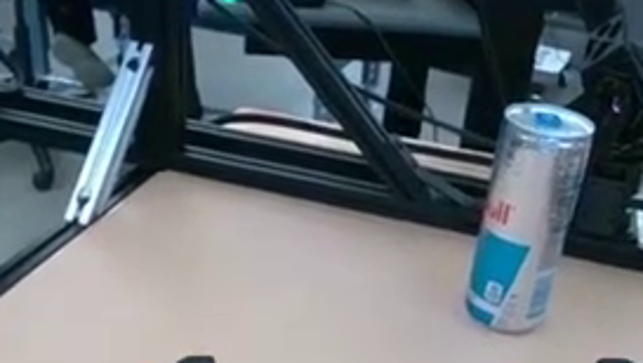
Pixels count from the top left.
1. please estimate depth for the spot at column 366, row 27
Use a full sentence.
The spot at column 366, row 27 has a depth from the camera of 101.7 cm.
2. Looking at this photo, is the spot at column 472, row 222 farther from the camera than the spot at column 519, row 10? Return a boolean.
False
3. What is the true 3D distance from the spot at column 472, row 222 to the spot at column 512, row 20? Use a full sentence.
The distance from the spot at column 472, row 222 to the spot at column 512, row 20 is 49.4 cm.
4. What's the camera depth reading for the spot at column 512, row 20? Use a full sentence.
The distance between the lens and the spot at column 512, row 20 is 103.0 cm.
5. Can you measure the spot at column 519, row 10 to the spot at column 366, row 27? Use a full sentence.
As the crow flies, the spot at column 519, row 10 to the spot at column 366, row 27 is 20.3 cm.
